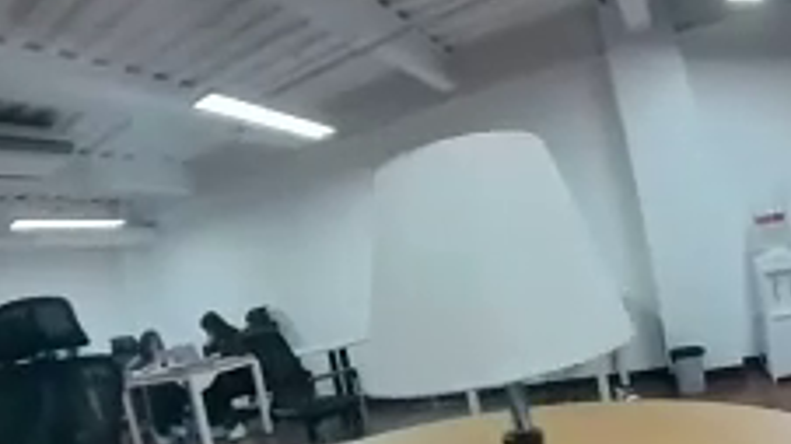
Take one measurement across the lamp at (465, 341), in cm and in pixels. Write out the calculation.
Actual span ≈ 17.1 cm
Edges: (370, 336), (611, 351)
Apparent span = √((611 - 370)² + (351 - 336)²) = 241 px
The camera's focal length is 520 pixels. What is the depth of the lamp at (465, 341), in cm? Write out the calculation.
Depth = focal length × actual span / apparent span = 520 × 17.1 / 241 = 36.9 cm
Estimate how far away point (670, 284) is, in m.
3.686
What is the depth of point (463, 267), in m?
0.342
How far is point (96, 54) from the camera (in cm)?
292.2
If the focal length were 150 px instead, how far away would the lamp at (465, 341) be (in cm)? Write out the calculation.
Depth = focal length × actual span / apparent span = 150 × 17.1 / 241 = 10.6 cm
